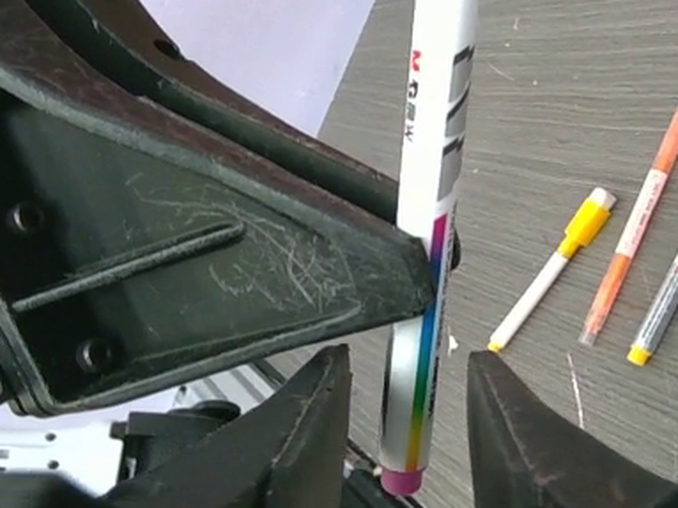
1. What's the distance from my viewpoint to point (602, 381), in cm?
34.8 centimetres
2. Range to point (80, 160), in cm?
13.7 centimetres
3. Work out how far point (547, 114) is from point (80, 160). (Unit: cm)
37.4 centimetres
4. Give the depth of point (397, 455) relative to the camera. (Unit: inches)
5.3 inches
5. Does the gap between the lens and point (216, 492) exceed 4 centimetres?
yep
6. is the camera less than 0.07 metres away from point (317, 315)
nope
